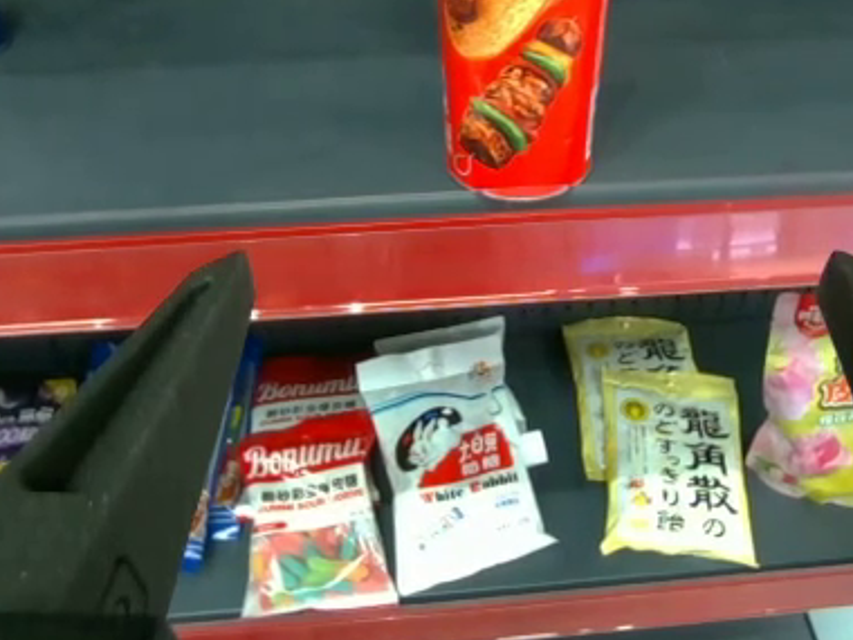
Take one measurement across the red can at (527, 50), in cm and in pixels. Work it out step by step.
True size ≈ 6.0 cm
Opposite edges: (443, 50), (602, 50)
Size in pixels = 602 - 443 = 159 px
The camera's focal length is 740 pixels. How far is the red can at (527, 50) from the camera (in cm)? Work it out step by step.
Distance from the camera = focal length · true size / size in pixels = 740 · 6.0 / 159 = 27.9 cm
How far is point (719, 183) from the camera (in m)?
0.328
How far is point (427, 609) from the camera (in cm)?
62.5
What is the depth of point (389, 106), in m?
0.385
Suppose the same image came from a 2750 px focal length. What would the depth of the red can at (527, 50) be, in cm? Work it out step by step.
Distance from the camera = focal length · true size / size in pixels = 2750 · 6.0 / 159 = 103.8 cm
